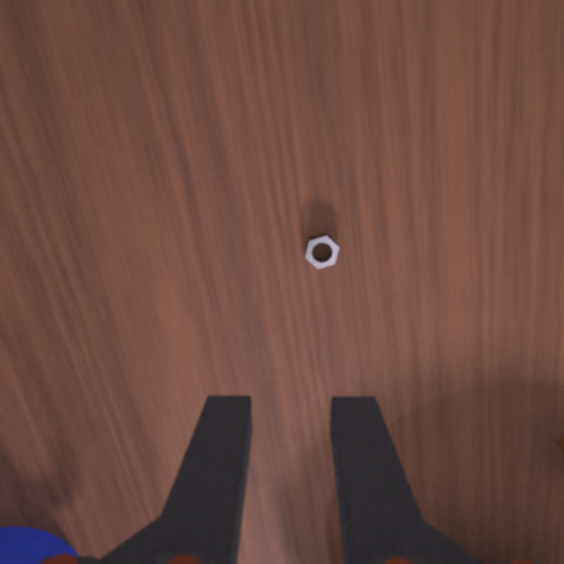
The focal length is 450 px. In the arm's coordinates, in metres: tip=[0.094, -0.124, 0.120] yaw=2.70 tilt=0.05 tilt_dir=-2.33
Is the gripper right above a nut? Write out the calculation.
Nut: pixel (326, 259)
Spot straight below the gripper: (287, 258)
Gap right in the image ~ 0.017 m
Gap up in the image ~ 0.000 m
Image right, in the arm's axes = (cos(yaw), sin(yaw)) = (cos(2.70), sin(2.70)) = (-0.904, 0.427)
Image up, in the arm's axes = (-sin(yaw), cos(yaw)) = (-0.427, -0.904)
Move = gap right * image right + gap up * image up = 0.017 * (-0.904, 0.427) + 0.000 * (-0.427, -0.904) = (-0.015, 0.007) m
Target = tip + move = (0.094, -0.124) + (-0.015, 0.007) = (0.079, -0.117) m
Distance to move = sqrt((-0.015)**2 + 0.007**2) = 0.017 m
Lined up (within 0.02 m)? 0.017 < 0.02, so yes
